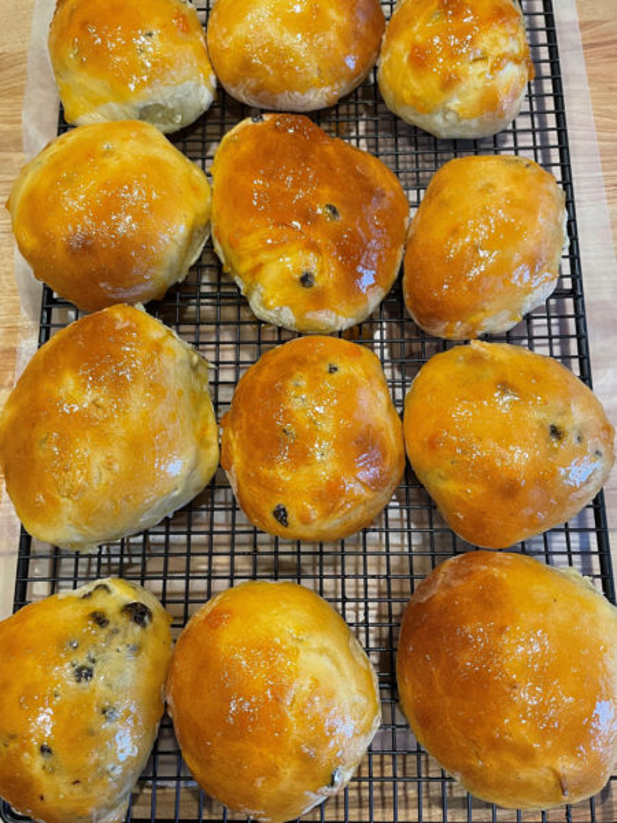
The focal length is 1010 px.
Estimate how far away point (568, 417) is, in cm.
40.8
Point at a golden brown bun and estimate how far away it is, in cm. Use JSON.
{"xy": [306, 224], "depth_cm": 42.4}
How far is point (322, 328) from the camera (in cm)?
44.3
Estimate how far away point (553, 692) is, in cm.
38.2
